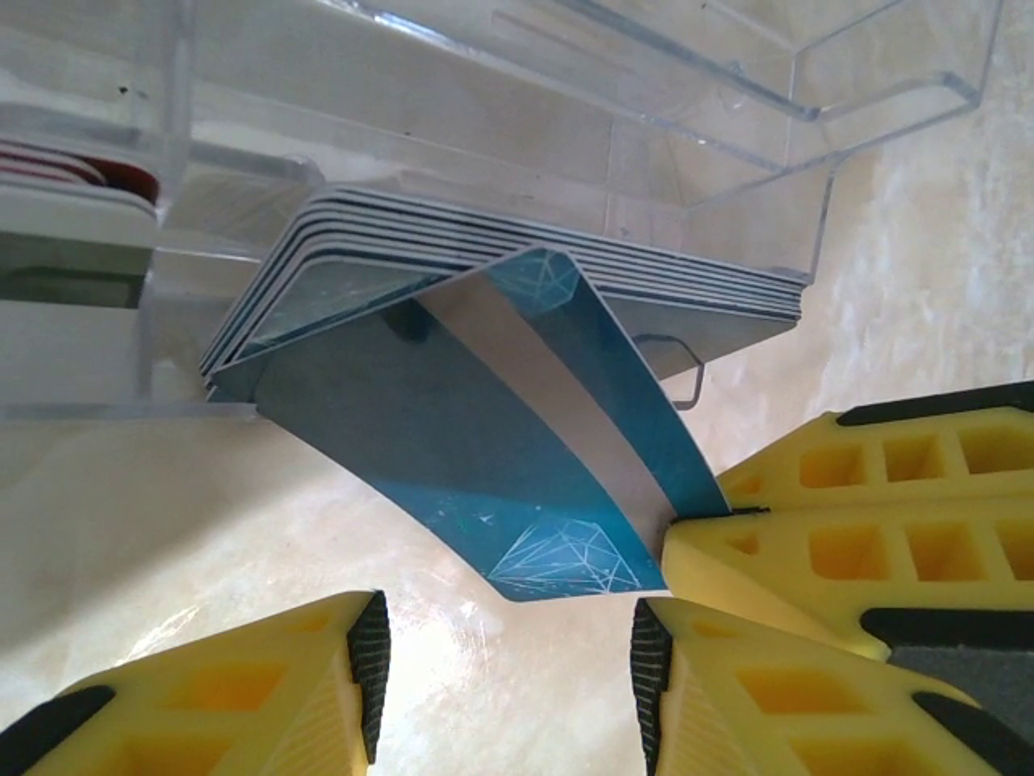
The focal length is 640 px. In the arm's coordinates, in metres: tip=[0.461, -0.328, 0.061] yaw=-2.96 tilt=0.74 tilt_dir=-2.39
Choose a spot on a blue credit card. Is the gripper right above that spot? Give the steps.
Blue credit card: at (490, 396)
Spot straight below the gripper: (385, 552)
Offset right in the picture ≈ -0.005 m (measured in the arm's xy plane; from this camera angle, the point appears right of the landing spot)
Offset up in the picture ≈ 0.034 m
Picture right, in the arm's axes = (cos(yaw), sin(yaw)) = (cos(-2.96), sin(-2.96)) = (-0.984, -0.181)
Picture up, in the arm's axes = (-sin(yaw), cos(yaw)) = (0.181, -0.984)
Move = offset right × picture right + offset up × picture up = -0.005 × (-0.984, -0.181) + 0.034 × (0.181, -0.984) = (0.011, -0.033) m
Goal = tip + move = (0.461, -0.328) + (0.011, -0.033) = (0.472, -0.361) m
Length of the move = √(0.011² + (-0.033)²) = 0.035 m
Lined up (within 0.02 m)? 0.035 ≥ 0.02, so no
